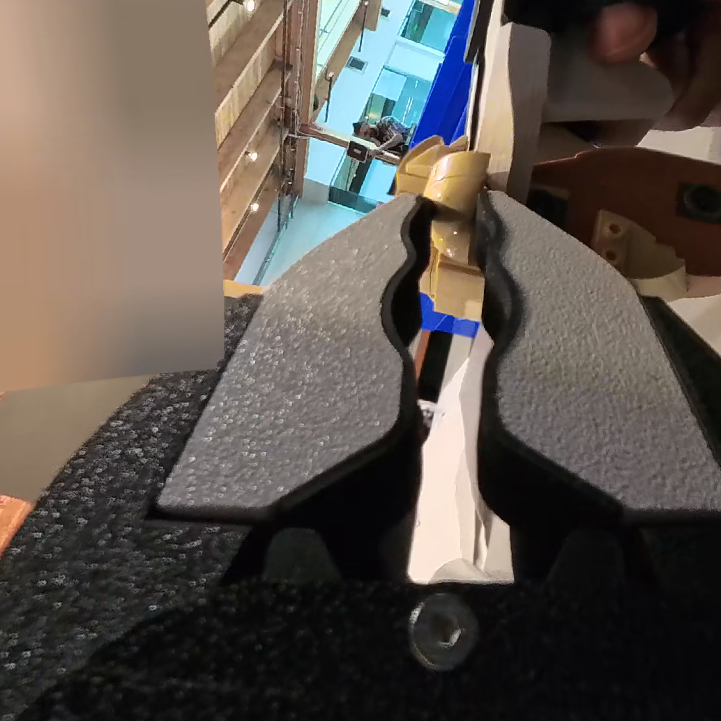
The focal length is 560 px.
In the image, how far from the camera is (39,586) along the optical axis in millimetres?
67

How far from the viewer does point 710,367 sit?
0.075 metres

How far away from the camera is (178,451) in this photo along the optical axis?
0.077m

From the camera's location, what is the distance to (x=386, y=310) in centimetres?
9.2

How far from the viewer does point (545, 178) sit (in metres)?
0.153

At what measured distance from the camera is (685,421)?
2.74 inches

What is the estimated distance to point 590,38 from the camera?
5.77 inches

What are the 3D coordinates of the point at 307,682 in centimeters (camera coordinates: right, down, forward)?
(-0.3, 2.5, 5.3)

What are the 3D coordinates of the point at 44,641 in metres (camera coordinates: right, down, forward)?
(-0.027, 0.024, 0.063)

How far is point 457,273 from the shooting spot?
14.9cm

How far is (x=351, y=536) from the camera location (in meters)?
0.079
